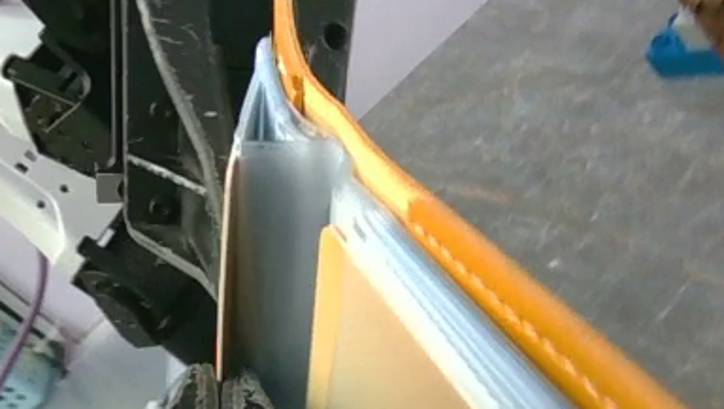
I want to know how far the spot at pixel (65, 53) is from the camera.
[A] 34.2 cm
[B] 57.6 cm
[C] 96.8 cm
[D] 20.4 cm
A
I want to know how far the spot at pixel (127, 40) is from the camera.
[A] 23.2 cm
[B] 48.7 cm
A
I want to know how far the spot at pixel (596, 249) is from the camera.
[A] 29.4 cm
[B] 43.6 cm
[C] 19.8 cm
B
I want to know how far the spot at pixel (555, 74) is from the camera.
[A] 59.3 cm
[B] 22.3 cm
[C] 36.3 cm
[D] 96.8 cm
A
